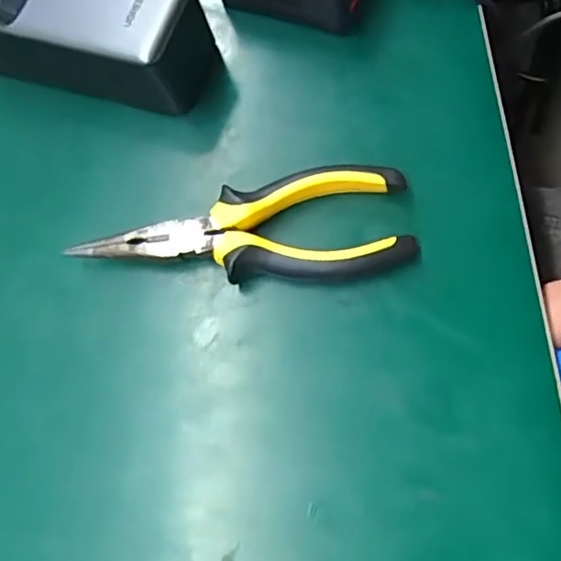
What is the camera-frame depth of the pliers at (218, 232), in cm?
26.0
